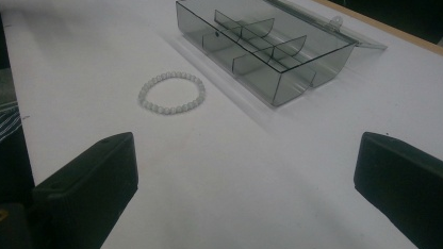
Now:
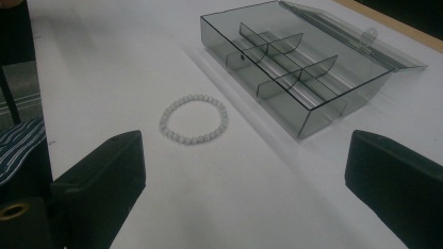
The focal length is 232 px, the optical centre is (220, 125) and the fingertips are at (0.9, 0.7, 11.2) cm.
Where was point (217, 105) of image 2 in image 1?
[194, 81]
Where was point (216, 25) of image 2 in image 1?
[191, 8]
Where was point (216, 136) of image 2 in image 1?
[194, 107]
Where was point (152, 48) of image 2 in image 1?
[130, 34]
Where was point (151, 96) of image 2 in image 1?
[129, 74]
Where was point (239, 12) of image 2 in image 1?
[213, 0]
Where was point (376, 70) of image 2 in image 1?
[340, 45]
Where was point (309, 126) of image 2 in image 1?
[282, 92]
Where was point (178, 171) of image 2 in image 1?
[157, 137]
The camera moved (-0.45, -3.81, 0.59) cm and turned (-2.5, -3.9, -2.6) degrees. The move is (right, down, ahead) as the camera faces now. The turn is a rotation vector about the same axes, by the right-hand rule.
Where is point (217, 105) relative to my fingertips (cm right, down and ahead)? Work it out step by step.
Match in image 1: (194, 81)
Lens distortion: small
Corrected for the turn = (194, 81) rotated by (2.5, 3.9, 2.6) degrees = (212, 70)
Shift in y = 70 - 105 = -35 px
Pixels from centre = 70 - 125 = -55 px
Depth = (focal length * move down - pixels from centre * move ahead) / shift = (232 * (-3.81) - (-55) * 0.59) / (-35) = (-883.92 - (-32.45)) / (-35) = -851.47 / (-35) = 24.3 cm
Right of the camera = (x - centre x) * depth / focal length = (217 - 220) * 24.3 / 232 = -0.3 cm
Down from the camera = (y - centre y) * depth / focal length = (105 - 125) * 24.3 / 232 = -2.1 cm
Offset = (right, down, depth) - fingertips = (-0.3, -2.1, 24.3) - (0.9, 0.7, 11.2) = (-1.2, -2.8, 13.1) cm
Between the fingers? no
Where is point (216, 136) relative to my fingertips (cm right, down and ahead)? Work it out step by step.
Match in image 1: (194, 107)
Lens distortion: small
Corrected for the turn = (194, 107) rotated by (2.5, 3.9, 2.6) degrees = (211, 96)
Shift in y = 96 - 136 = -40 px
Pixels from centre = 96 - 125 = -29 px
Depth = (focal length * move down - pixels from centre * move ahead) / shift = (232 * (-3.81) - (-29) * 0.59) / (-40) = (-883.92 - (-17.11)) / (-40) = -866.81 / (-40) = 21.7 cm
Right of the camera = (x - centre x) * depth / focal length = (216 - 220) * 21.7 / 232 = -0.4 cm
Down from the camera = (y - centre y) * depth / focal length = (136 - 125) * 21.7 / 232 = 1.0 cm
Offset = (right, down, depth) - fingertips = (-0.4, 1.0, 21.7) - (0.9, 0.7, 11.2) = (-1.3, 0.3, 10.5) cm
Between the fingers? no
